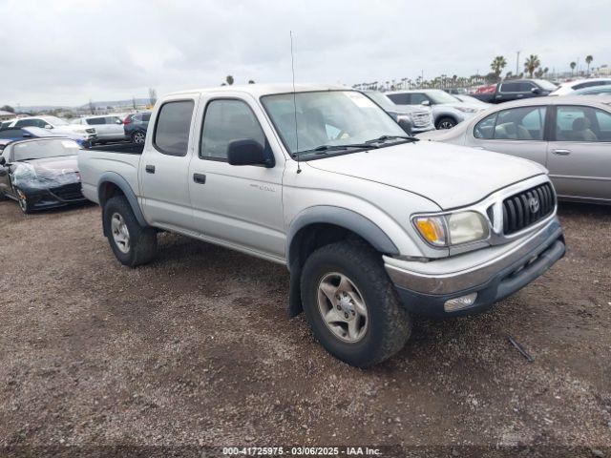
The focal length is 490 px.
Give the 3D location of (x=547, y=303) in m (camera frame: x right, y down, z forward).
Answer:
(1.96, 0.61, 3.97)

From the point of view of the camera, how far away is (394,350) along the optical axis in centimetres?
303

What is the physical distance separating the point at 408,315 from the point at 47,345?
2893 millimetres

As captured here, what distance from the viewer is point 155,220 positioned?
4.97 metres

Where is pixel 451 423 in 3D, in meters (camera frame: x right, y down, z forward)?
(0.81, 1.08, 2.73)

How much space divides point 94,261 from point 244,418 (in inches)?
154

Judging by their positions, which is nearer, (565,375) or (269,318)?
(565,375)

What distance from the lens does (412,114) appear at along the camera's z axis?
14203mm

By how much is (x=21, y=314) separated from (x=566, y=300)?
4.85 metres

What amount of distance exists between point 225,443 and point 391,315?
1.19 meters

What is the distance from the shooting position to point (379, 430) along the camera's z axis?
107 inches

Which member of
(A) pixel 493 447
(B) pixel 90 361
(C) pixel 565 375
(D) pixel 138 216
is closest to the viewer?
(A) pixel 493 447

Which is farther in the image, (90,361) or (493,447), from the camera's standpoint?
(90,361)

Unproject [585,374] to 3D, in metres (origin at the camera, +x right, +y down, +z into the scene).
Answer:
(1.73, 0.90, 3.03)

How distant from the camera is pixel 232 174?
387 cm

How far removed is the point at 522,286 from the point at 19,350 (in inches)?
148

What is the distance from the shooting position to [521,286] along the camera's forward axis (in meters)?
2.97

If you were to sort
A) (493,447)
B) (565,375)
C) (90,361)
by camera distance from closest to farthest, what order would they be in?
(493,447)
(565,375)
(90,361)

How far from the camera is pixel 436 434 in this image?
2.65 meters

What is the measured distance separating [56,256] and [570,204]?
695 centimetres

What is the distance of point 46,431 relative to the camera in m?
2.92

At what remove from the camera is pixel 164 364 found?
139 inches
